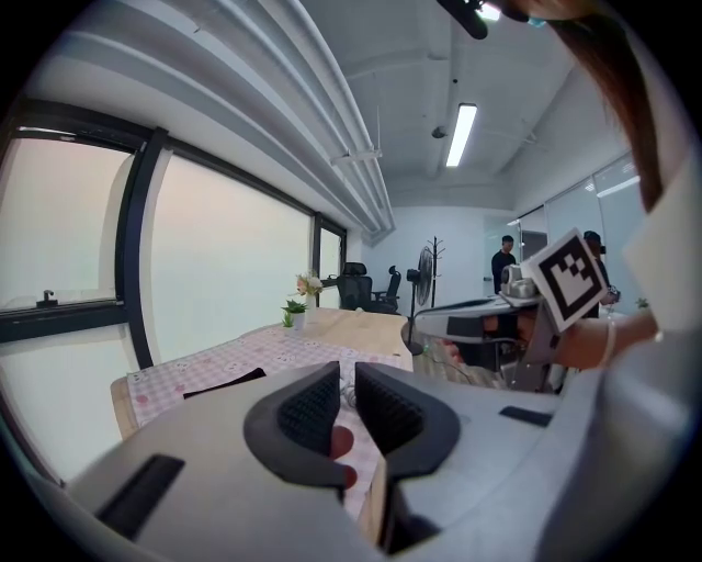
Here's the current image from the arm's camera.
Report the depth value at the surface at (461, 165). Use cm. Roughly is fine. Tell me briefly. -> From where the picture was taken, the surface at (461, 165) is about 284 cm away.
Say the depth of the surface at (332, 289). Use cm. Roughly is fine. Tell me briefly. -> In this image, the depth of the surface at (332, 289) is roughly 259 cm.
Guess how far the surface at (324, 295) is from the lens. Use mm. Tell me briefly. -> Along the camera's viewing axis, the surface at (324, 295) is 2358 mm out.
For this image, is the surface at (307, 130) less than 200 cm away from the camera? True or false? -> true
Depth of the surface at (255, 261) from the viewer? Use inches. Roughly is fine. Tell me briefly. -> The depth of the surface at (255, 261) is 49 in.
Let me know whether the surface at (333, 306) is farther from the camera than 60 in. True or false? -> true
